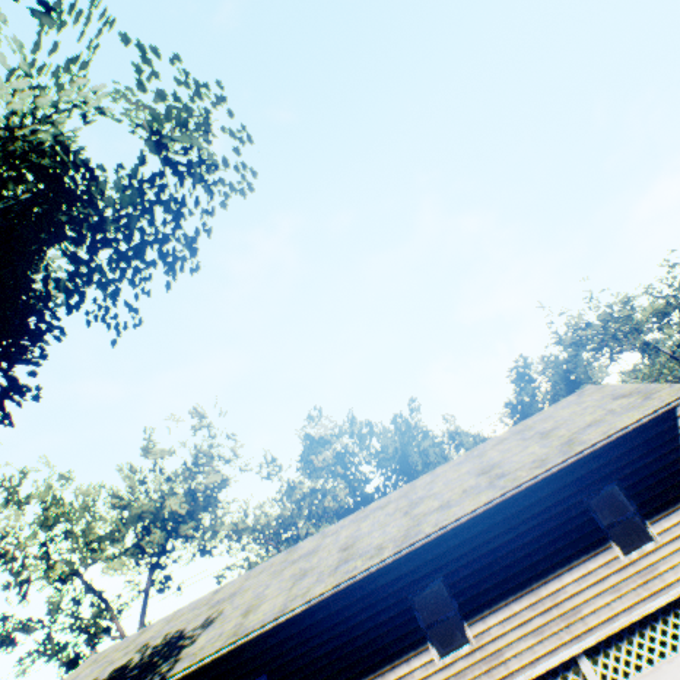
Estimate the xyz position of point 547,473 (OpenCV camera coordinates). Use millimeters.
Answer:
(4980, 3158, 10803)

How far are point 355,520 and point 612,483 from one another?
28.5 ft

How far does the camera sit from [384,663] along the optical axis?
11443 millimetres

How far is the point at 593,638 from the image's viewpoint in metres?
10.3

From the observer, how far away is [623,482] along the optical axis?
11.3 metres

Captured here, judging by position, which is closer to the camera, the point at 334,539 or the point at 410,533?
the point at 410,533

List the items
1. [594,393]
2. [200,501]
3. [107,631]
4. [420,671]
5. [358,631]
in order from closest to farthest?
[420,671], [358,631], [594,393], [107,631], [200,501]

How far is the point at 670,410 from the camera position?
11568mm

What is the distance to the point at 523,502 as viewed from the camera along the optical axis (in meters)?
11.8

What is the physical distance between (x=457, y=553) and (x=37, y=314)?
38.1 ft

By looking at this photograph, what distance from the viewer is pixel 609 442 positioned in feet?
38.5

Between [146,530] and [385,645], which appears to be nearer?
[385,645]

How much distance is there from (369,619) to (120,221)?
37.1 ft

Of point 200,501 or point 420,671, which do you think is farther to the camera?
point 200,501

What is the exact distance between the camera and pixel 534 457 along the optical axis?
1213 centimetres

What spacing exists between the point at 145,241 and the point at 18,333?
3.99 meters

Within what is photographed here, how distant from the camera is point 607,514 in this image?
1951cm

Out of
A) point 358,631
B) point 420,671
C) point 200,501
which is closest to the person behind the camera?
point 420,671

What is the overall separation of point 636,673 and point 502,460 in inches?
216

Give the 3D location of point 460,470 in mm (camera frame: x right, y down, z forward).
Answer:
(4045, 4286, 15284)

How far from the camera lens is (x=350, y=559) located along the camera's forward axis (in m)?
12.4

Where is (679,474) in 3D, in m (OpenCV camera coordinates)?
(8.46, 3.35, 11.00)

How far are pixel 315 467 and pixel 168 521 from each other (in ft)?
80.6
